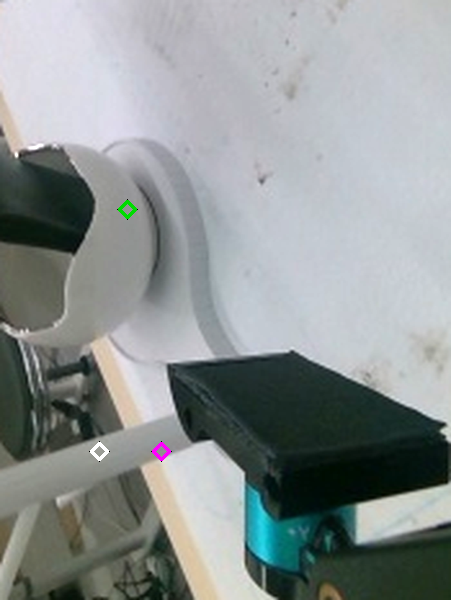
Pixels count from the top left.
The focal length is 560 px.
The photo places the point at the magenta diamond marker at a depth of 31 cm.
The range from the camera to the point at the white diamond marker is 30 cm.
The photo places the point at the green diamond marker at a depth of 34 cm.
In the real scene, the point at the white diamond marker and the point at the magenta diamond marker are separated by 3 cm, point to point.
